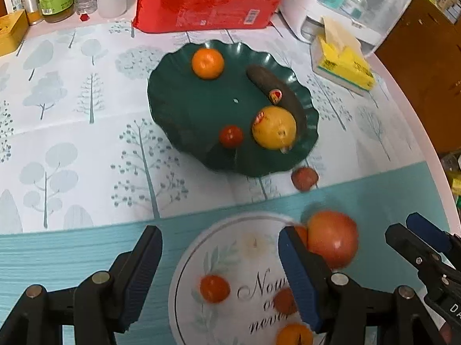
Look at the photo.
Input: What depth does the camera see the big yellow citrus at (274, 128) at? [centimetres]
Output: 26.9
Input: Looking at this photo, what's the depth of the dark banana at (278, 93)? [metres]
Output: 0.321
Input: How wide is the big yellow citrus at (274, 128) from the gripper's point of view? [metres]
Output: 0.056
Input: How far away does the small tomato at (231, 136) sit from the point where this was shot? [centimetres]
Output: 27.7
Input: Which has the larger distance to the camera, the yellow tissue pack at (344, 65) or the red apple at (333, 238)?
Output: yellow tissue pack
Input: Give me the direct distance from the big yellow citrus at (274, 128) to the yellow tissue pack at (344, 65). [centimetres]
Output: 26.3
